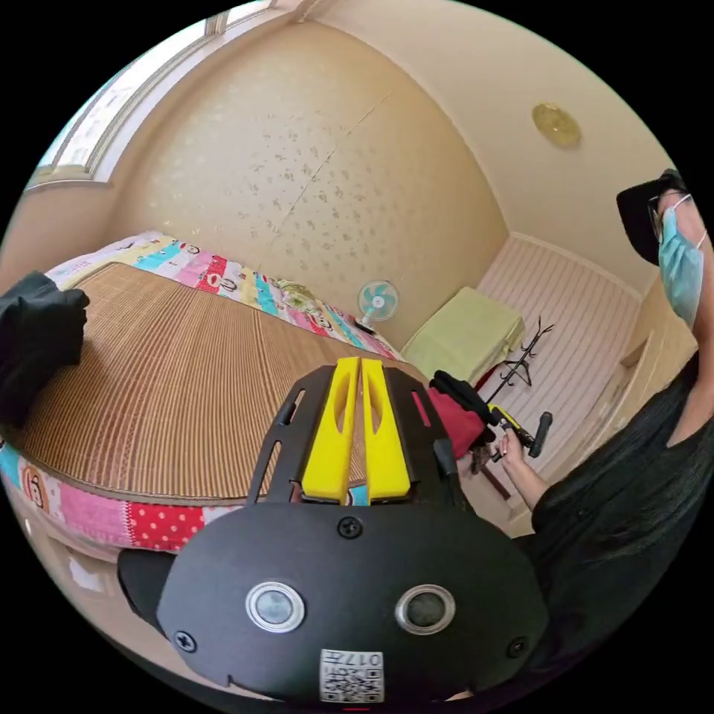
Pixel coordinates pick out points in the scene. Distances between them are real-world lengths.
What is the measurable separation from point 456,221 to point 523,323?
5.206 ft

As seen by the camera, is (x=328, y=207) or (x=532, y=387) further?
(x=532, y=387)

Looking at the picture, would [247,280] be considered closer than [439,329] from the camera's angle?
Yes

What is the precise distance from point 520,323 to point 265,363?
2.706 meters

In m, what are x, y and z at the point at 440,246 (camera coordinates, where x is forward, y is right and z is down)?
(2.125, 0.934, -1.350)

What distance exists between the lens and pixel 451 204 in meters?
1.836

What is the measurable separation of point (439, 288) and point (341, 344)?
1918 millimetres

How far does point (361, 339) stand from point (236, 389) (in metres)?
1.178

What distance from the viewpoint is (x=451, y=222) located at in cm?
198.7

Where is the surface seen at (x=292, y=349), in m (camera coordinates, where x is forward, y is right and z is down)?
(0.803, -0.269, -0.049)

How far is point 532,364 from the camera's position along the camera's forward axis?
6.890 ft

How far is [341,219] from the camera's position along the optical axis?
5.023ft

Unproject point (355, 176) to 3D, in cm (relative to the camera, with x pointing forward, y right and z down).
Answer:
(134.0, -4.0, -155.0)

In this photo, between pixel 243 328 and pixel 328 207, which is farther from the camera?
pixel 328 207

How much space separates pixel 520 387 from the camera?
2.142m

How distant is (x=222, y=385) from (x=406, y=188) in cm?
218.9

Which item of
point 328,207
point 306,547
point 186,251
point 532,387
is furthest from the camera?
point 532,387

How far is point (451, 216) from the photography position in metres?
1.940

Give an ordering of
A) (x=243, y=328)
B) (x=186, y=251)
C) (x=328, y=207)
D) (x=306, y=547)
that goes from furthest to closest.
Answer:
1. (x=328, y=207)
2. (x=186, y=251)
3. (x=243, y=328)
4. (x=306, y=547)

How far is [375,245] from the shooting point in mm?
1802

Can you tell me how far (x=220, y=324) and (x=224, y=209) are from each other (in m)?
1.196

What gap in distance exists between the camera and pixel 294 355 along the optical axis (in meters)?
0.775

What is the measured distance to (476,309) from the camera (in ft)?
7.768
